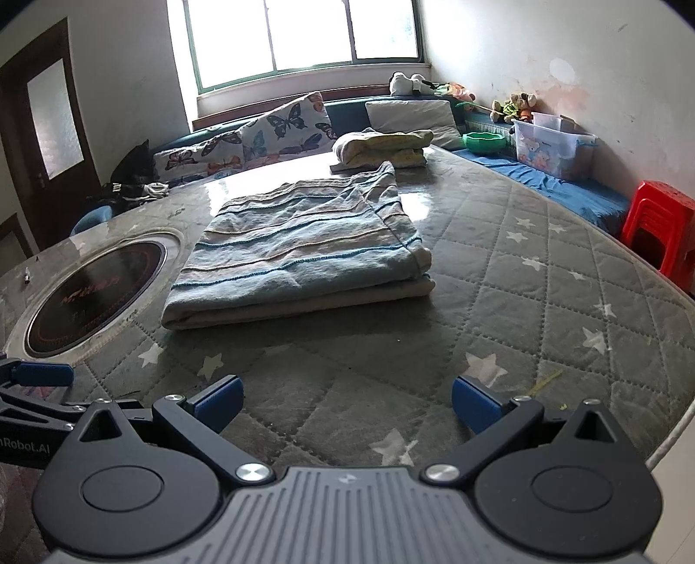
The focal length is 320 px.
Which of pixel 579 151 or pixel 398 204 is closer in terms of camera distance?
pixel 398 204

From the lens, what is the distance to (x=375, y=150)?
1.556ft

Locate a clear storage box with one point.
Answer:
[552,143]

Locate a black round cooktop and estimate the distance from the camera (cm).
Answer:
(91, 295), 30.6 cm

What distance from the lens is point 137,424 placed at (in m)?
0.074

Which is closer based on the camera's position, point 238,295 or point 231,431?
point 231,431

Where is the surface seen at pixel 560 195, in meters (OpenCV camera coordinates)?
(0.892, -0.439, 1.083)

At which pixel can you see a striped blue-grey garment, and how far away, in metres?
(300, 256), 0.234 metres

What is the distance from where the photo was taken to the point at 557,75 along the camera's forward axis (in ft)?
3.863

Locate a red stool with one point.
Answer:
(660,226)

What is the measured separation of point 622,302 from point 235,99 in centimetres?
281.4

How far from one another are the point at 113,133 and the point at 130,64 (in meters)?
0.508

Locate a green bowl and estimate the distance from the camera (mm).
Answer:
(484, 141), 1556 mm

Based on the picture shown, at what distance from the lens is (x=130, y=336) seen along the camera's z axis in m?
0.230

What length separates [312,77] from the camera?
222.1 cm

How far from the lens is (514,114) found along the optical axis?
5.047 feet

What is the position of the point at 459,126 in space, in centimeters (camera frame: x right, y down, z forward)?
(78.2, -122.4, 192.6)

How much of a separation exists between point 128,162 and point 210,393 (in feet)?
7.170

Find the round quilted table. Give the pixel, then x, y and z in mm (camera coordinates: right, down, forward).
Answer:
[521,295], at (127, -4, 212)

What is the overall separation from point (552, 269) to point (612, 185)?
1.573 metres

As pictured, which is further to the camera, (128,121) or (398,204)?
(128,121)

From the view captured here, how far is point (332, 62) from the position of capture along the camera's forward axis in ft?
7.501

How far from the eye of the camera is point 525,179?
4.110 ft
